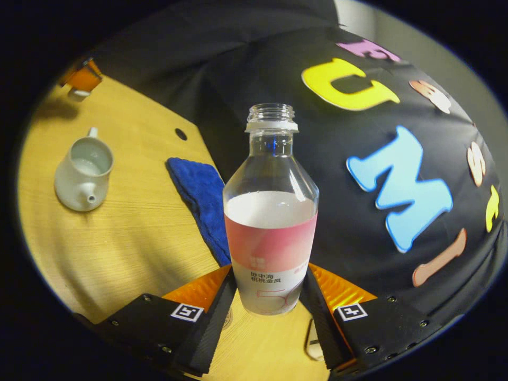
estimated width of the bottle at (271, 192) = 1.9 inches
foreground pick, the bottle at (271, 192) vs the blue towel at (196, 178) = The bottle
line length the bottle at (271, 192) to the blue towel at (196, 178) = 12.7 inches
